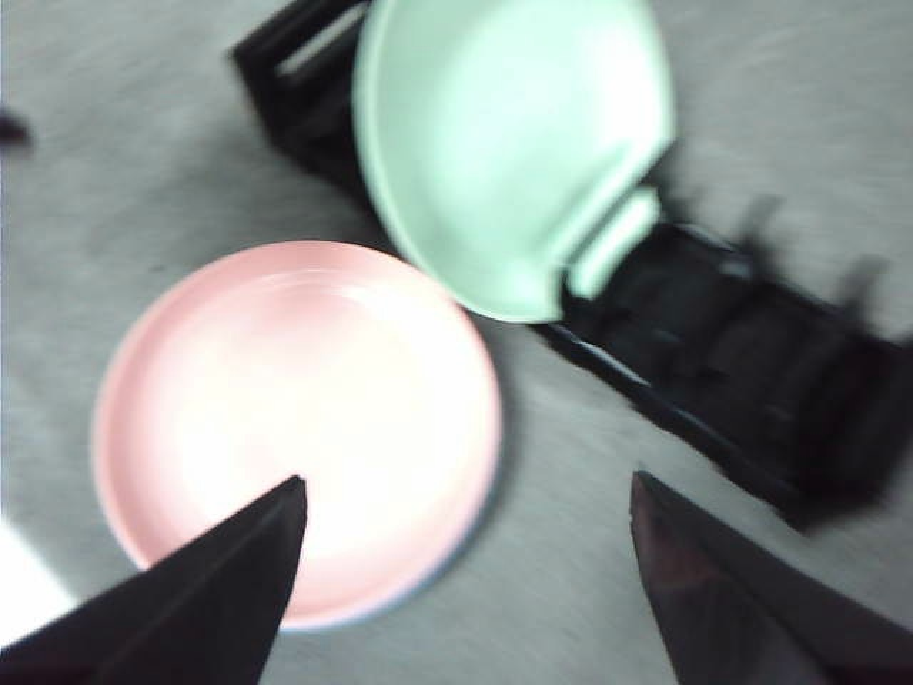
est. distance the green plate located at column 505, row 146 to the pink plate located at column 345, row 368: 151 millimetres
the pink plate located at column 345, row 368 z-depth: 364 millimetres
